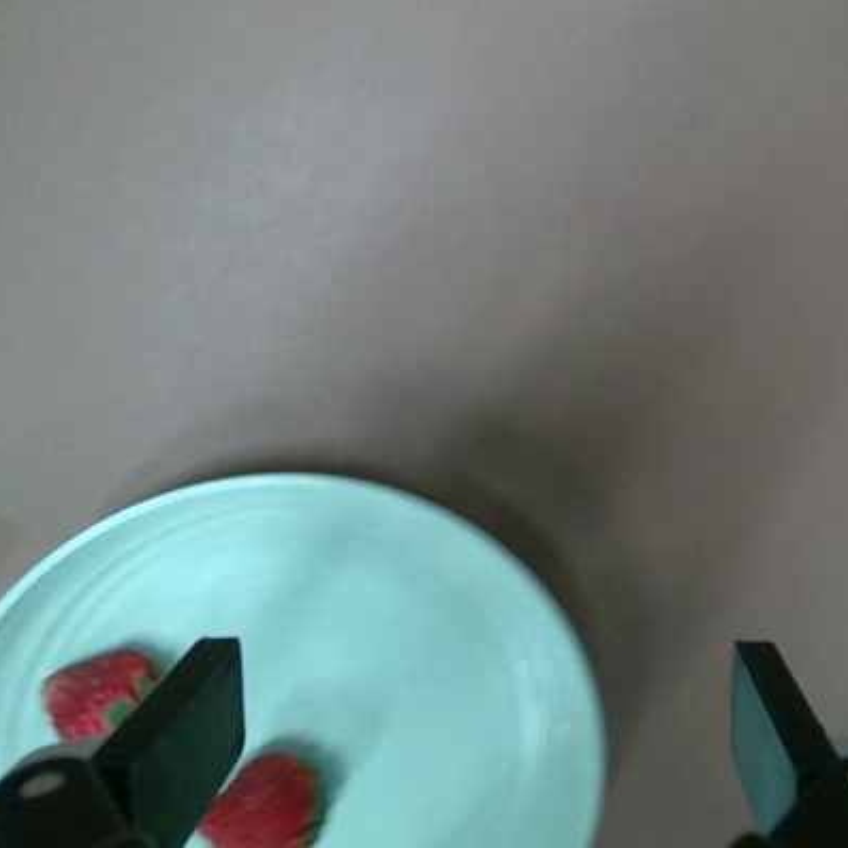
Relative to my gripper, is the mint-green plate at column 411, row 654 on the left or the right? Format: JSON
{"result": "left"}

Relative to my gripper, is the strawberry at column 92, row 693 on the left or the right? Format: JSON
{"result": "left"}

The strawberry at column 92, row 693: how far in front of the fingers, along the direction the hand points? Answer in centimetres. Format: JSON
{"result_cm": 6.8}

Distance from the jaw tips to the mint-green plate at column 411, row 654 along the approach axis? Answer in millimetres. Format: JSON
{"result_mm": 97}

